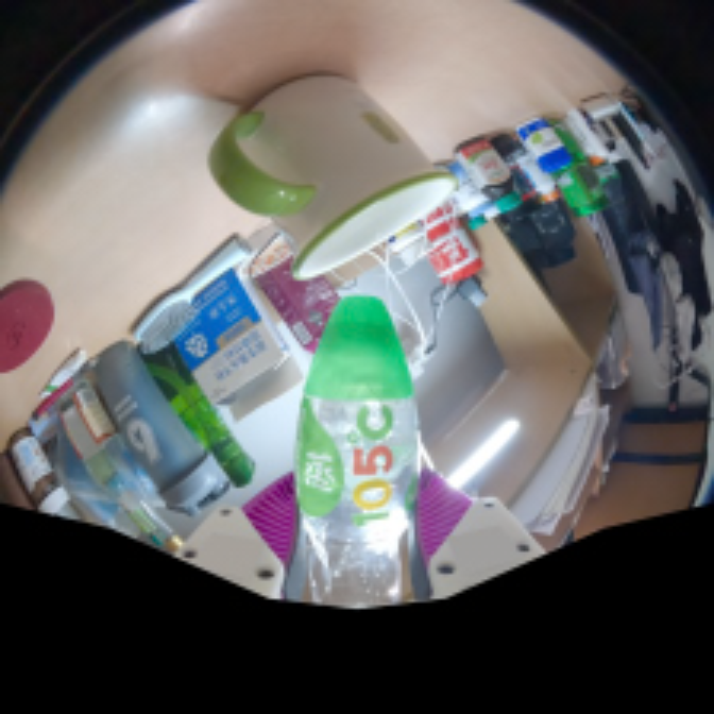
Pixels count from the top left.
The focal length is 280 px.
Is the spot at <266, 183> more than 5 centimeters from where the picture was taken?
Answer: yep
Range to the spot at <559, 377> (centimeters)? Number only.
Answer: 45.1
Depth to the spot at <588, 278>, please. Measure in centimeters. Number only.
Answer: 59.2
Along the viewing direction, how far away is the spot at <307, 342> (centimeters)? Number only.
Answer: 37.4
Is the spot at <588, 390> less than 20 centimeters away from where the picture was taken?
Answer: nope
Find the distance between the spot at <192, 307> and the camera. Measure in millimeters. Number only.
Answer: 266
